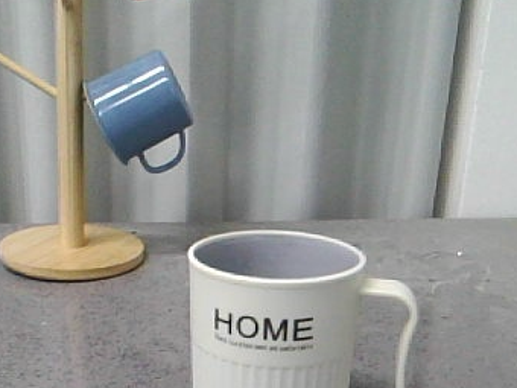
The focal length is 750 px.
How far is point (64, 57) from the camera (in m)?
0.587
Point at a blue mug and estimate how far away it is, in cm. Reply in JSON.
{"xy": [139, 105], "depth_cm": 57.7}
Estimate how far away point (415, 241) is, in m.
0.715
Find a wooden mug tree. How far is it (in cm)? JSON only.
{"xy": [75, 250], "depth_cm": 64.3}
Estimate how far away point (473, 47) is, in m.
0.738
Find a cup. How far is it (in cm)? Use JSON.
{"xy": [277, 295], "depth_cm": 32.0}
